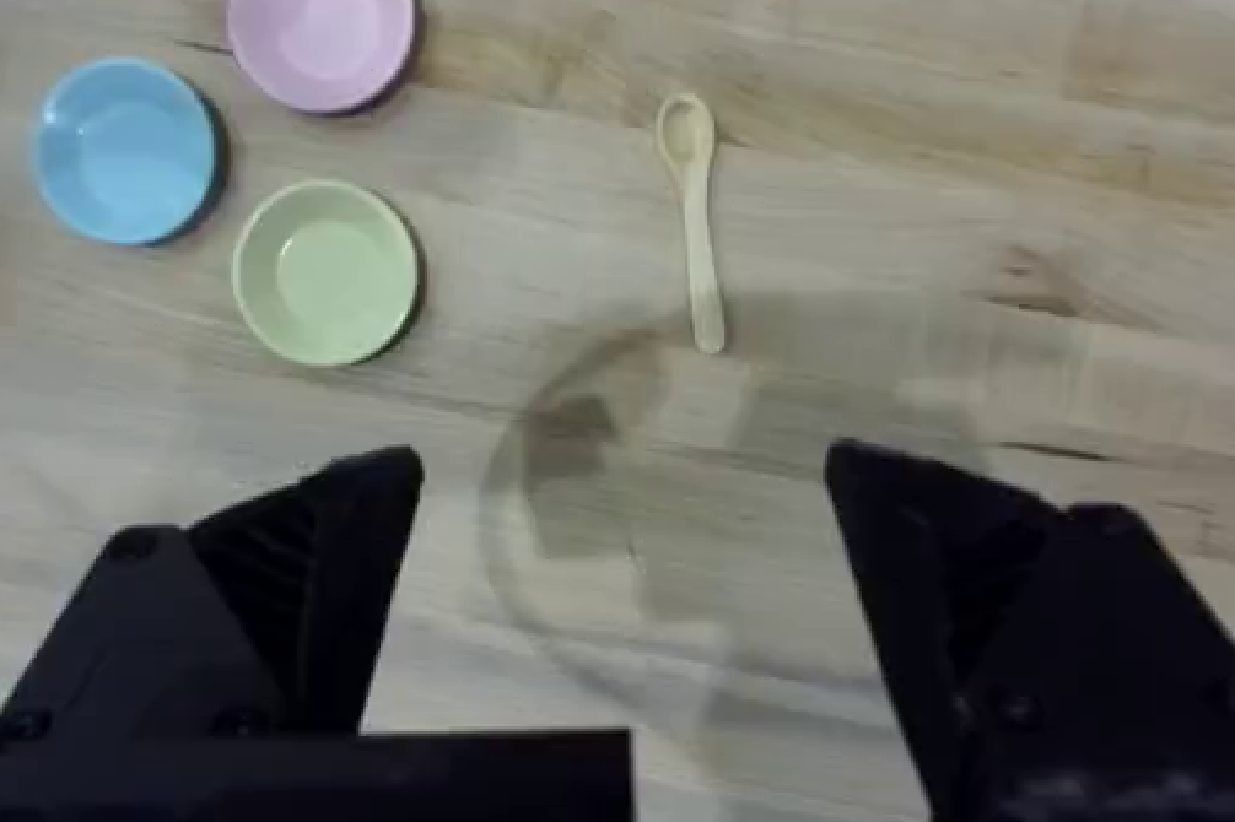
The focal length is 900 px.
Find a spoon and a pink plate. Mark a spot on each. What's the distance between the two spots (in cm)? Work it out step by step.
Spoon: pixel (686, 121), depth ≈ 38.3 cm
Pink plate: pixel (320, 20), depth ≈ 38.0 cm
Gap in the image plane ≈ 16.1 cm
Depth gap = 38.3 - 38.0 = 0.3 cm
Straight-line distance = √(gap in the image plane² + depth gap²) = √(16.1² + 0.3²) = 16.1 cm
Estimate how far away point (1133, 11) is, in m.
0.379
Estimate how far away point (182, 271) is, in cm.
39.4
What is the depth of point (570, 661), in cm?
40.0
